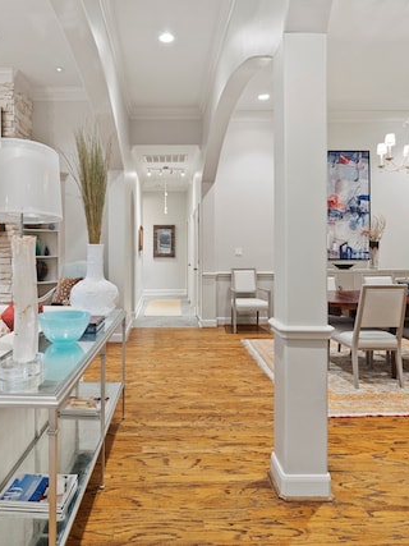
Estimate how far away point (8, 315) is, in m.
2.359
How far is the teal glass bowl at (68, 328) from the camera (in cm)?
179.1
